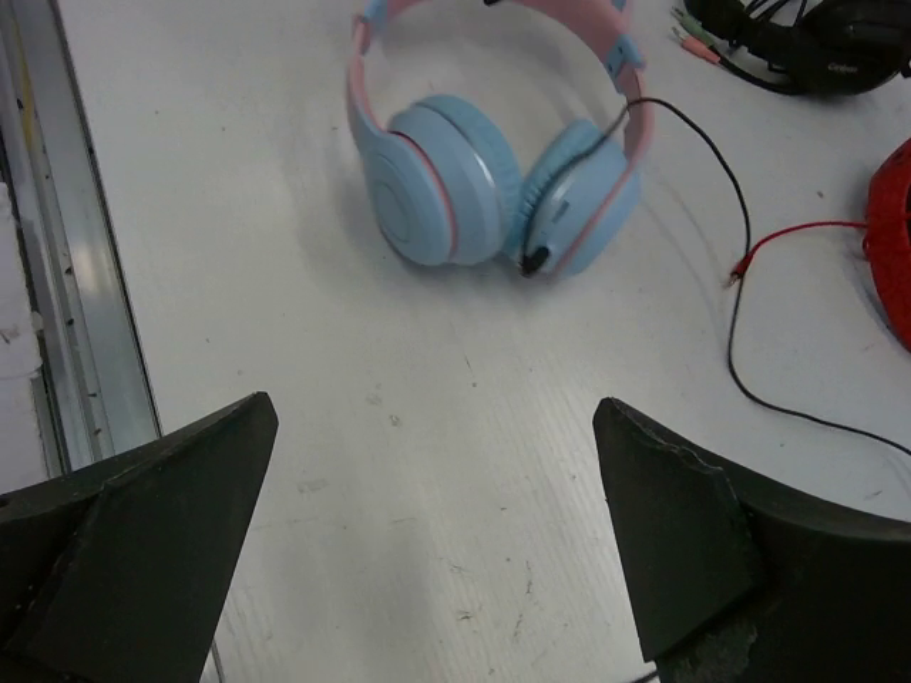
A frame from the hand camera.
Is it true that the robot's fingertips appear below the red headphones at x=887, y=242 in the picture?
Yes
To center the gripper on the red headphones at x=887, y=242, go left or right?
Right
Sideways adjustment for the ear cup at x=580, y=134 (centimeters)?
6.6 cm to the right
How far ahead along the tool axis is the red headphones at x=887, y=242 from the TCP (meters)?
0.215 m
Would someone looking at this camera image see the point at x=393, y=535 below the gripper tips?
Yes
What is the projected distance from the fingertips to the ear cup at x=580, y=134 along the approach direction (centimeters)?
17.5 cm
